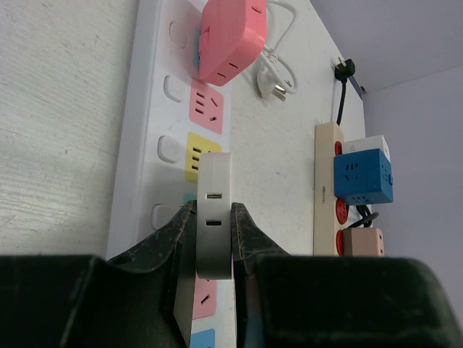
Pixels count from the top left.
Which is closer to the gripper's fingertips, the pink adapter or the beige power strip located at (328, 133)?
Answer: The pink adapter.
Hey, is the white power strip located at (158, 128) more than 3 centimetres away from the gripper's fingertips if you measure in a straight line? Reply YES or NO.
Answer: YES.
